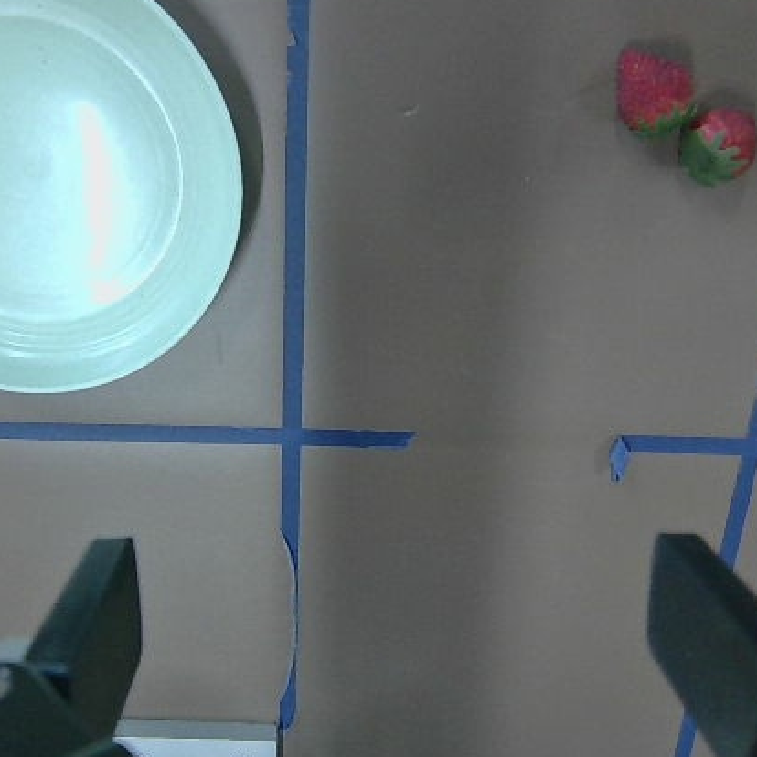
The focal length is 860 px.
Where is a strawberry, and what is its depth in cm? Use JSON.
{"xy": [655, 86], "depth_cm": 35.6}
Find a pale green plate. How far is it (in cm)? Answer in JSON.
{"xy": [13, 159], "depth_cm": 38.8}
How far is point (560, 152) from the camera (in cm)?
39.0
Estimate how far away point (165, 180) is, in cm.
38.8
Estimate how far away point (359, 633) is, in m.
0.487
